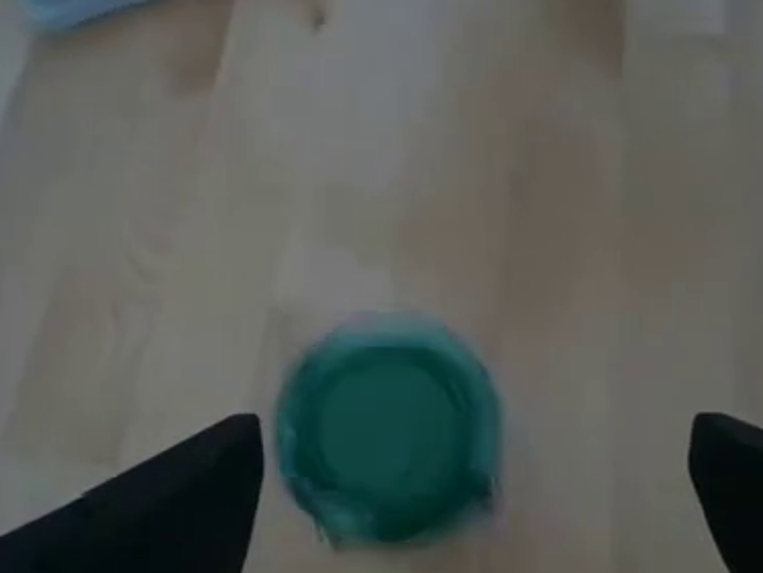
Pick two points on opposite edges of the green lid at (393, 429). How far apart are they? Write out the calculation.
Actual span ≈ 4.3 cm
Edge pixels: (275, 433), (500, 427)
Apparent span = √((500 − 275)² + (433 − 427)²) = 225 px
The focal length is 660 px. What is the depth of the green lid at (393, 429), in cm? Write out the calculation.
Depth = focal length × actual span / apparent span = 660 × 4.3 / 225 = 12.6 cm
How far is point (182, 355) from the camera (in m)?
0.24
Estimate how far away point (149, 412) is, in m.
0.24
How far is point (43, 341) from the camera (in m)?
0.25
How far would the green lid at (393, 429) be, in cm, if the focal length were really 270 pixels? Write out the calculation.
Depth = focal length × actual span / apparent span = 270 × 4.3 / 225 = 5.2 cm
